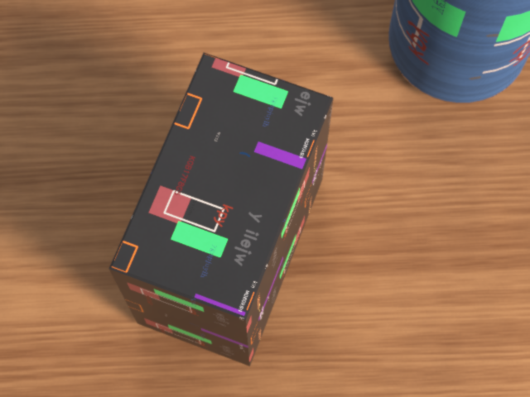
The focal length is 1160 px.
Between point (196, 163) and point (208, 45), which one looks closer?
point (196, 163)

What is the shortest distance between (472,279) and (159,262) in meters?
0.132

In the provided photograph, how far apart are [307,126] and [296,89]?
1.2 cm

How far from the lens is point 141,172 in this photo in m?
0.428

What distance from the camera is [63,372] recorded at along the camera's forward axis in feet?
1.329

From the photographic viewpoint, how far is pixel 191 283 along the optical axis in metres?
0.334

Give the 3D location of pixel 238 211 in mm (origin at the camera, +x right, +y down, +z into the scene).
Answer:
(-8, 4, 341)

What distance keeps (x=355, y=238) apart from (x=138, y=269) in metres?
0.109

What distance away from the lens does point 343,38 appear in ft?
1.460

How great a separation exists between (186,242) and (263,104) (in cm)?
4.9

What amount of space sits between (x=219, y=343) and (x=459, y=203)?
10.6 centimetres

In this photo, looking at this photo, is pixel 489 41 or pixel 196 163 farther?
pixel 489 41

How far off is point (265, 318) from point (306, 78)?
0.322ft

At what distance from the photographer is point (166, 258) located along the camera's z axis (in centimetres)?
33.7

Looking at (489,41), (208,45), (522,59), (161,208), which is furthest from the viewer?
(208,45)

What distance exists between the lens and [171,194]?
0.343 meters

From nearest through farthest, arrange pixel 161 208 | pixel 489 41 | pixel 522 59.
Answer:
pixel 161 208 → pixel 489 41 → pixel 522 59

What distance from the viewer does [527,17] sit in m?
0.371

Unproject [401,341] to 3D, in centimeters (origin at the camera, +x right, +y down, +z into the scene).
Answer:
(4.8, 5.1, 40.8)

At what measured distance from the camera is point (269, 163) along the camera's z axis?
13.62 inches

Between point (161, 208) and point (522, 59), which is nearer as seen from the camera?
point (161, 208)

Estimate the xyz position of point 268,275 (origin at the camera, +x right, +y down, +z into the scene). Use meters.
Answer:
(0.001, 0.024, 0.353)

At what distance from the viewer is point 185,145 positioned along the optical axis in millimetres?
348
